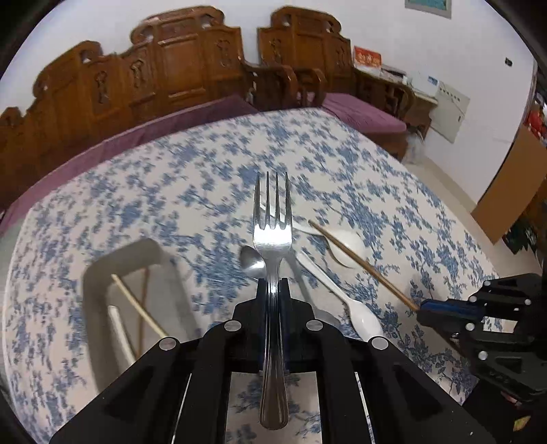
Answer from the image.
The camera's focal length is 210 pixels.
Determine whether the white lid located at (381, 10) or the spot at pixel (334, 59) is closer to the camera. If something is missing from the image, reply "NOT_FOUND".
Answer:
NOT_FOUND
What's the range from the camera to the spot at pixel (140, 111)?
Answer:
Approx. 82.4 cm
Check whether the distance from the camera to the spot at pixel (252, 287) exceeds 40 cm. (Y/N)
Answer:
N
